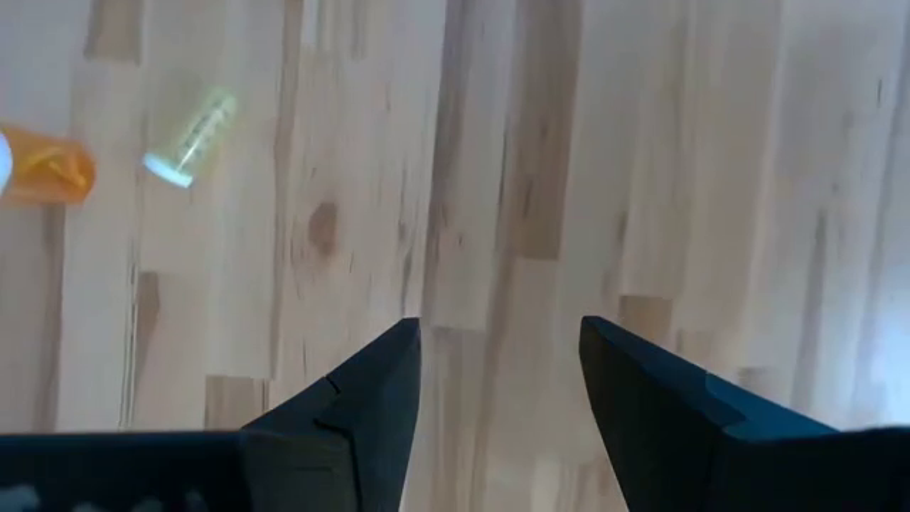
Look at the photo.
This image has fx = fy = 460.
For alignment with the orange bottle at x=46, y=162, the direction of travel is left.
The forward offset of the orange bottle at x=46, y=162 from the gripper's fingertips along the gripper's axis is 14.9 cm.
